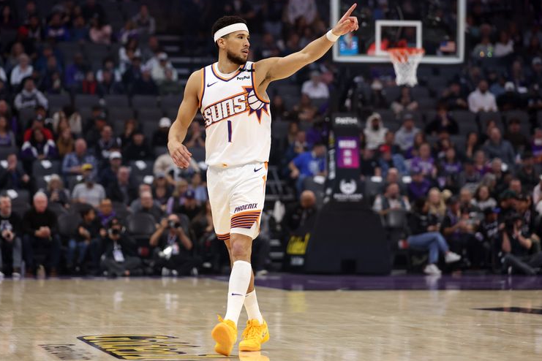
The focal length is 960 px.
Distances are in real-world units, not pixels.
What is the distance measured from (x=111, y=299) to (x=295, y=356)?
5266 mm

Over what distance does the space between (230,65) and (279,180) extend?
42.0 feet

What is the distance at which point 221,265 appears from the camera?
17536 millimetres

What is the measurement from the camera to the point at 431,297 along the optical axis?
38.4 feet

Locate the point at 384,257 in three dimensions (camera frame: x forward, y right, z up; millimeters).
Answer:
(16554, 1961, -1335)

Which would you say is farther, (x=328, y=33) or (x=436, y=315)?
(x=436, y=315)

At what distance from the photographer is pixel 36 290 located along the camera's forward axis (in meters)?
12.6

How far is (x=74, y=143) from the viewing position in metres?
19.0

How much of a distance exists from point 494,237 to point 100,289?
8.09 meters

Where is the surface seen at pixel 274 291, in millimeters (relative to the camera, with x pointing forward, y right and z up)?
(12763, 49, -1478)

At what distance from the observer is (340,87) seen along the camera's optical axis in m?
17.4

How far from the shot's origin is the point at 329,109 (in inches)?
670

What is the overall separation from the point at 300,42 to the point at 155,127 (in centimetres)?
558

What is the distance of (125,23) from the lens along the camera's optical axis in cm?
2350

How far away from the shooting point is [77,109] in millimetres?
19787

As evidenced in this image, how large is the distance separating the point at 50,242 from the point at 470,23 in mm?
13454

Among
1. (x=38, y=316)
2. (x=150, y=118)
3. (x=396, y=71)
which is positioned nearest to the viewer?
(x=38, y=316)

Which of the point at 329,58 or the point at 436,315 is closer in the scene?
the point at 436,315

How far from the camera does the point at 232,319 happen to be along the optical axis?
650 cm

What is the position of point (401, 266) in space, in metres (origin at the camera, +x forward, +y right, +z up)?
(18.10, 2.48, -1.63)

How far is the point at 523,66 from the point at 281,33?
611 centimetres

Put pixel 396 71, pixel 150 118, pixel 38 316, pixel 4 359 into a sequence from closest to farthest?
pixel 4 359, pixel 38 316, pixel 396 71, pixel 150 118

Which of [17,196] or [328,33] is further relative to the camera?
[17,196]
